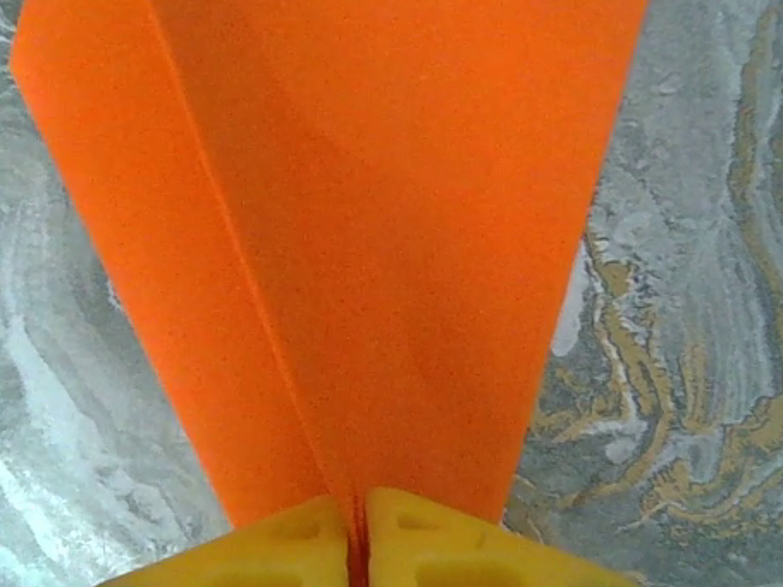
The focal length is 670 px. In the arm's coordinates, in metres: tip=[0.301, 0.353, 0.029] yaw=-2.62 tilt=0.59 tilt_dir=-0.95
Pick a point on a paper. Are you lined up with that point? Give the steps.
Paper: pixel (369, 166)
Spot straight below the gripper: (365, 508)
Gap right in the picture ≈ 0.003 m
Gap up in the picture ≈ 0.053 m
Picture right, in the arm's axes = (cos(yaw), sin(yaw)) = (cos(-2.62), sin(-2.62)) = (-0.867, -0.498)
Picture up, in the arm's axes = (-sin(yaw), cos(yaw)) = (0.498, -0.867)
Move = gap right × picture right + gap up × picture up = 0.003 × (-0.867, -0.498) + 0.053 × (0.498, -0.867) = (0.024, -0.047) m
New position = tip + move = (0.301, 0.353) + (0.024, -0.047) = (0.325, 0.306) m
Length of the move = √(0.024² + (-0.047)²) = 0.053 m
Lined up (within 0.02 m)? 0.053 ≥ 0.02, so no
